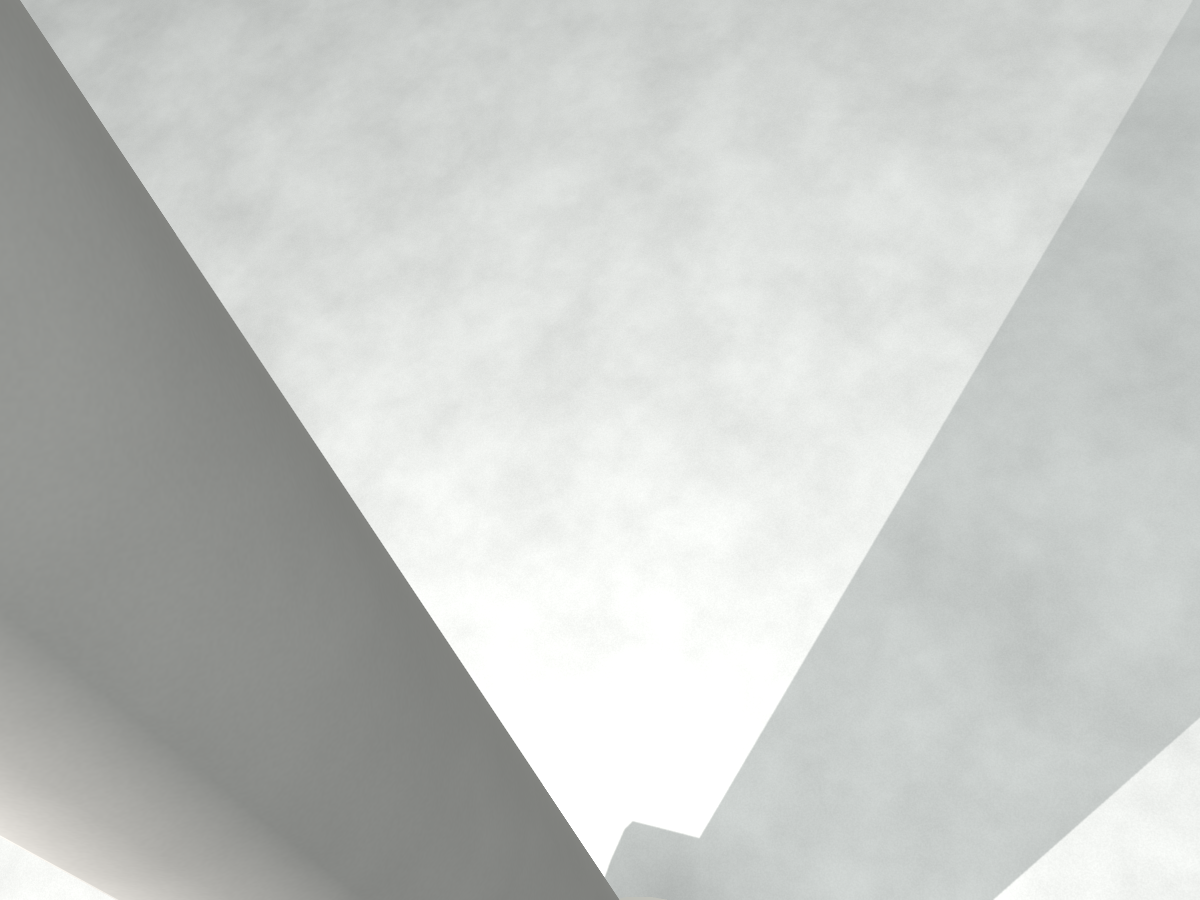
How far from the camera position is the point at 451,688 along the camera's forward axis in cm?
20.3

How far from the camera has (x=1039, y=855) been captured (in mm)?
512

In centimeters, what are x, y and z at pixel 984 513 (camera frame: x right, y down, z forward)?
(18.1, 3.0, 58.3)

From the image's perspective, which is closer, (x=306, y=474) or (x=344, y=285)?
(x=306, y=474)

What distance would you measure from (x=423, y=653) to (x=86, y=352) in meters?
0.091

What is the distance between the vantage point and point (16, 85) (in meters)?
0.103

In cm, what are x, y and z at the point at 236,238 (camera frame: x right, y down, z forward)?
(-22.9, -13.3, 77.9)

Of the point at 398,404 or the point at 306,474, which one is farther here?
the point at 398,404

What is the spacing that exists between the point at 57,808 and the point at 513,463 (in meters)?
0.516

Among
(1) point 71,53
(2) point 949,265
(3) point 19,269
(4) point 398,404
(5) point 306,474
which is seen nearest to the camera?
(3) point 19,269

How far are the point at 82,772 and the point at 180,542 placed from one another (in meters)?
0.031

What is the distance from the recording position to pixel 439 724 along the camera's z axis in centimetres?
19.5

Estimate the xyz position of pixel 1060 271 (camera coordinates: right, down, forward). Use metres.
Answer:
(0.234, -0.091, 0.629)

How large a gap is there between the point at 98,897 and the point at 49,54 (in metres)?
0.587

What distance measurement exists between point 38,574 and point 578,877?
0.189 meters

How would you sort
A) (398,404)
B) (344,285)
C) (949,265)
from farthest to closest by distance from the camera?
(344,285), (398,404), (949,265)

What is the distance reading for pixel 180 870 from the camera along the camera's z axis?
0.532 feet

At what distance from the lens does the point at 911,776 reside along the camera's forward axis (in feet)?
1.766

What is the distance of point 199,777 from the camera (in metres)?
0.149

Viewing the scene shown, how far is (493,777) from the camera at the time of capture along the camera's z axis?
220mm

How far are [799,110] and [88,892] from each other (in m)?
0.563

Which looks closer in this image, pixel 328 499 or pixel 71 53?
pixel 328 499

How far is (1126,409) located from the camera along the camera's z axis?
0.589 m
